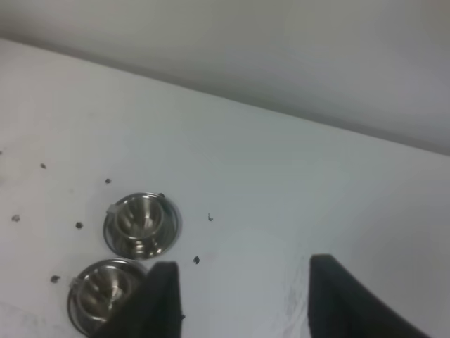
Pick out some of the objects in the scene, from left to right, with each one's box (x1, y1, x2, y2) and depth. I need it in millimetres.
1. stainless steel bowl: [68, 258, 146, 336]; 482 mm
2. stainless steel bowl: [103, 193, 179, 259]; 527 mm

